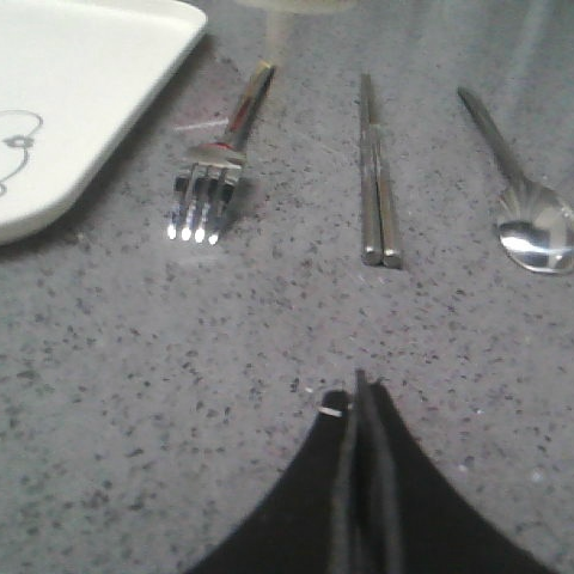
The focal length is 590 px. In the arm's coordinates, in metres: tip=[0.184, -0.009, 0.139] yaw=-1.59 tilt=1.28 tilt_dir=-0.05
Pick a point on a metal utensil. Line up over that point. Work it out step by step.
Metal utensil: at (538, 227)
Going straight down, the gripper lands at: (346, 526)
Offset right in the picture ≈ 0.081 m
Offset up in the picture ≈ 0.139 m
Picture right, in the arm's axes = (cos(yaw), sin(yaw)) = (cos(-1.59), sin(-1.59)) = (-0.019, -1.000)
Picture up, in the arm's axes = (-sin(yaw), cos(yaw)) = (1.000, -0.019)
Move = offset right * picture right + offset up * picture up = 0.081 * (-0.019, -1.000) + 0.139 * (1.000, -0.019) = (0.137, -0.084) m
Goal = tip + move = (0.184, -0.009) + (0.137, -0.084) = (0.321, -0.093) m
Length of the move = sqrt(0.137^2 + (-0.084)^2) = 0.161 m
Lined up before moving (within 0.02 m)? 0.161 >= 0.02, so no
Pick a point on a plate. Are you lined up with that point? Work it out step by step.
Plate: at (66, 71)
Going straight down, the gripper lands at: (346, 526)
Offset right in the picture ≈ -0.144 m
Offset up in the picture ≈ 0.228 m
Picture right, in the arm's axes = (cos(yaw), sin(yaw)) = (cos(-1.59), sin(-1.59)) = (-0.019, -1.000)
Picture up, in the arm's axes = (-sin(yaw), cos(yaw)) = (1.000, -0.019)
Move = offset right * picture right + offset up * picture up = -0.144 * (-0.019, -1.000) + 0.228 * (1.000, -0.019) = (0.231, 0.140) m
Goal = tip + move = (0.184, -0.009) + (0.231, 0.140) = (0.415, 0.131) m
Length of the move = sqrt(0.231^2 + 0.140^2) = 0.270 m
Lined up (within 0.02 m)? 0.270 >= 0.02, so no
